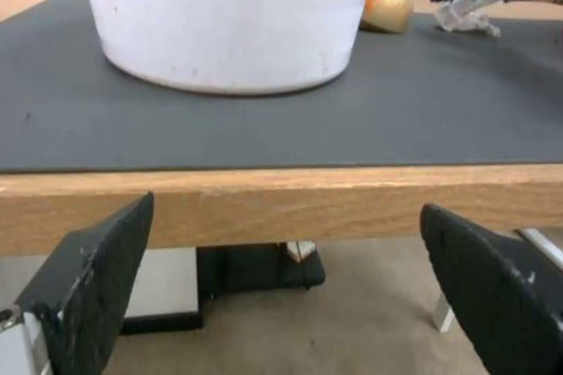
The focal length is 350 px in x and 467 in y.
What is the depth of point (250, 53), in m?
0.198
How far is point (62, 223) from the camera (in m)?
0.151
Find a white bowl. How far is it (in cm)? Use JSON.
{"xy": [227, 22], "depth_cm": 18.6}
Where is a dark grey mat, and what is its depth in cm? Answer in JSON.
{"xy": [259, 122], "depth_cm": 19.4}
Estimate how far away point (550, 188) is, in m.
0.176
